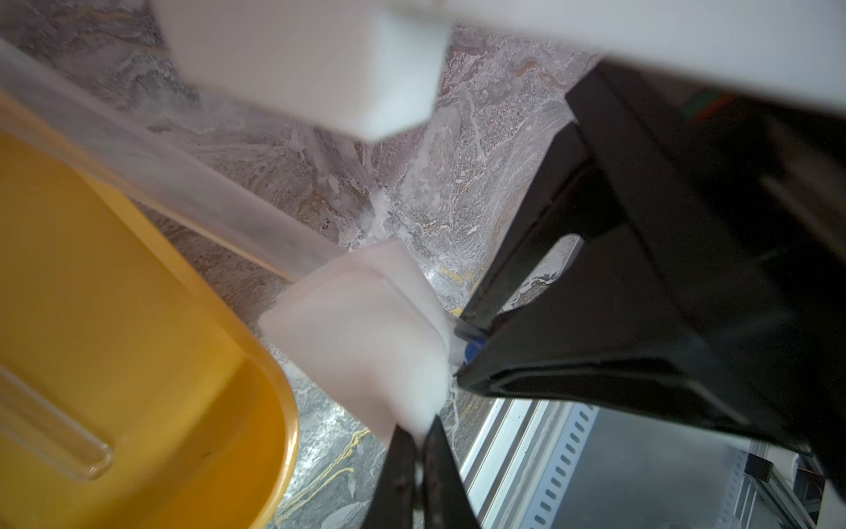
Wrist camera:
How far must the fingertips go to be at the yellow tub at (121, 337)?
A) 337 mm
B) 73 mm
C) 157 mm
=> C
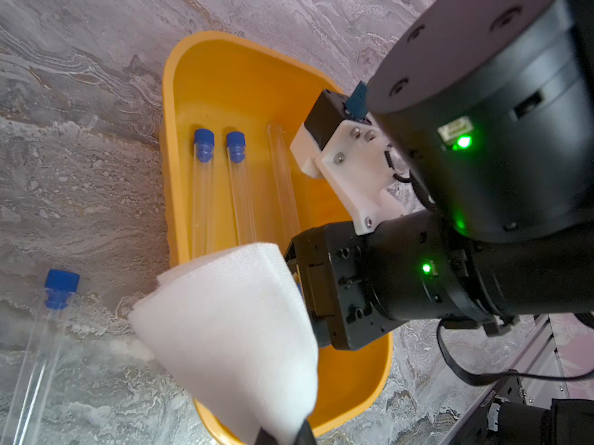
How far must the fingertips go to be at the yellow tray at (233, 85)?
A) 874 mm
B) 233 mm
C) 451 mm
=> B
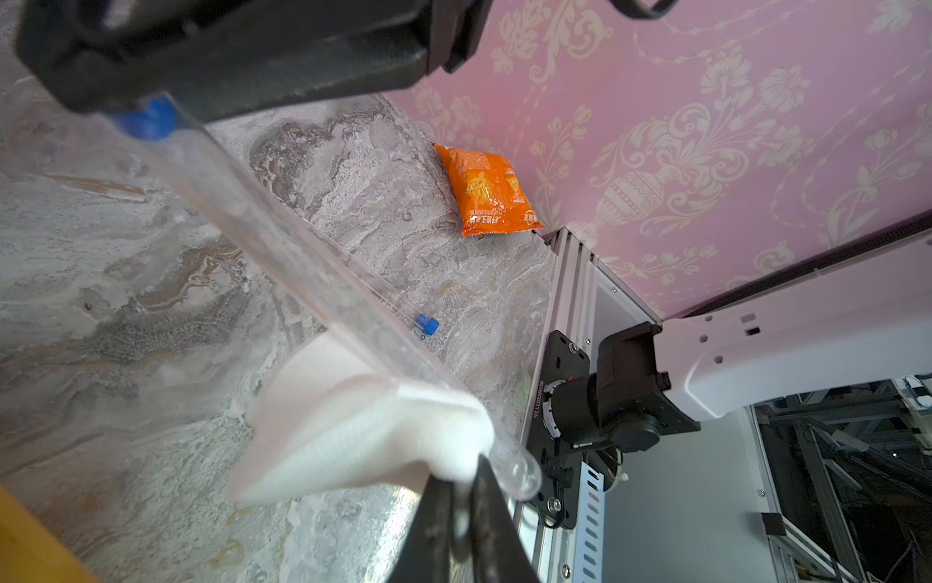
How far must the fingertips go to be at the orange bag at (496, 209)?
A) 170 mm
B) 358 mm
=> B
